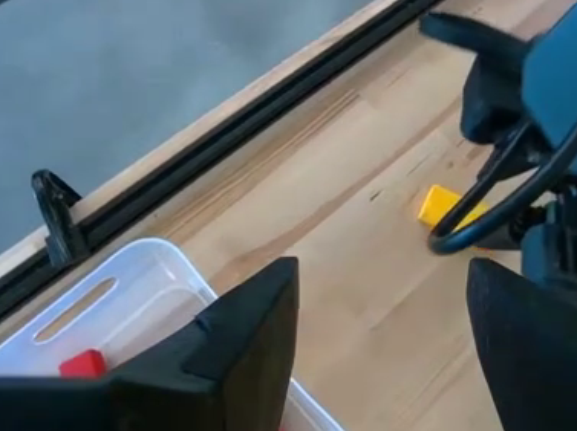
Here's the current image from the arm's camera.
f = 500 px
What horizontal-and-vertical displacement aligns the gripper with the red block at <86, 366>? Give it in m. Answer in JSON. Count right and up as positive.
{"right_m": -0.185, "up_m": -0.163}
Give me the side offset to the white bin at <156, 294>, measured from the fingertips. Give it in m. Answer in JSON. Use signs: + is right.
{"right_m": -0.154}
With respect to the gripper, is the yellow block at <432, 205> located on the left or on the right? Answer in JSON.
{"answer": "right"}
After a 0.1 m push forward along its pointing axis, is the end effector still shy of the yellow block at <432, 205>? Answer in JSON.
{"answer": true}
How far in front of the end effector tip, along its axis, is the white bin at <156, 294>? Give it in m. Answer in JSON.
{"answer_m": 0.229}
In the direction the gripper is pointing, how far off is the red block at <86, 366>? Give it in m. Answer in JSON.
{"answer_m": 0.174}
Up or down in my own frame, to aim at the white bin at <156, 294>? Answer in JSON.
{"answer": "down"}
